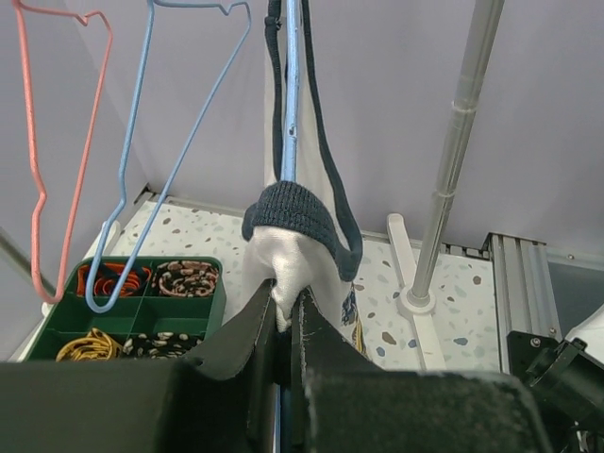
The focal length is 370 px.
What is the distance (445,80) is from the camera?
1.653 feet

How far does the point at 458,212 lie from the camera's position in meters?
0.668

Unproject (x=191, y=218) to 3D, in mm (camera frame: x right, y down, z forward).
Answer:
(-239, -23, 752)

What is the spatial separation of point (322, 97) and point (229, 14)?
0.574ft

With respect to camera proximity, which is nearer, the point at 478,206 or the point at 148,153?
the point at 478,206

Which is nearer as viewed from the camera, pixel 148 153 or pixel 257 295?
pixel 257 295

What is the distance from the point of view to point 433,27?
0.459m

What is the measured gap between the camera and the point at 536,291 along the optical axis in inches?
23.87

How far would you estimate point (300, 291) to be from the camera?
0.385 ft

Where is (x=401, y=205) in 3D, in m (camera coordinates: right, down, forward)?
(0.175, -0.045, 0.689)

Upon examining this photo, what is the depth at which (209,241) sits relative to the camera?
0.711m

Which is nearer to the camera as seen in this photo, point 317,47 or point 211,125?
point 317,47

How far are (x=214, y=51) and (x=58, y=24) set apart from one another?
0.816ft

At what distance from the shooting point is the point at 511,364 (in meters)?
0.519

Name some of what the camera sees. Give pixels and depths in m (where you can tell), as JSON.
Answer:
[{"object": "pink hanger", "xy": [38, 170]}, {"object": "bunched white fabric", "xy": [283, 249], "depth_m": 0.117}, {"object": "hanger wire", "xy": [291, 94]}]

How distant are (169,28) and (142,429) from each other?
0.645m

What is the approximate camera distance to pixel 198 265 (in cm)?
58.1

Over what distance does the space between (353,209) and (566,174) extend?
0.352 metres
